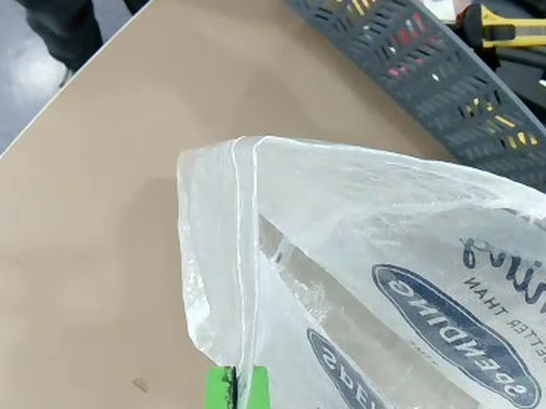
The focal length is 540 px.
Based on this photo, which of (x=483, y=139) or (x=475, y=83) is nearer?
(x=475, y=83)

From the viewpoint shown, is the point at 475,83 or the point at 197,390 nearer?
the point at 475,83

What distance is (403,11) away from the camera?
12.19 inches

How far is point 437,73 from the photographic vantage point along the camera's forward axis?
345 millimetres

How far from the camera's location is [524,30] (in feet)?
1.338

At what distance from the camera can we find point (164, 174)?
0.381 meters

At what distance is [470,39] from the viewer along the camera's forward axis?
39.8cm

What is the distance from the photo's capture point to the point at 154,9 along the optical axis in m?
0.385

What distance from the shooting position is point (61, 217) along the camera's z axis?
1.201ft

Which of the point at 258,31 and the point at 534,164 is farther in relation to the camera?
the point at 258,31

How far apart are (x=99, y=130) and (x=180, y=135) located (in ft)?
0.196

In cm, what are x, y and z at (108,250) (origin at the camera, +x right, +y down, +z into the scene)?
(-11.8, 3.2, 37.1)

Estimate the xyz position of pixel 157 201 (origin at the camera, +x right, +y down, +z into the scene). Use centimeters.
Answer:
(-8.3, -0.3, 38.0)

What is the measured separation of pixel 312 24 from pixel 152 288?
23.5 centimetres

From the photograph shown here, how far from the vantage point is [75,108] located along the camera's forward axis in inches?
14.62

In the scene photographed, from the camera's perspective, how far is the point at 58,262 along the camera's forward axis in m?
0.364

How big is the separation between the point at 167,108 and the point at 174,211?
3.00 inches

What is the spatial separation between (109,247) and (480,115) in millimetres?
278

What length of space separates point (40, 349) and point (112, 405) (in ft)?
0.224

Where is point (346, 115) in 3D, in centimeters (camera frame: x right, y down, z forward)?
(5.6, -6.9, 40.9)

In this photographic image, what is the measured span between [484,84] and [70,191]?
11.53 inches
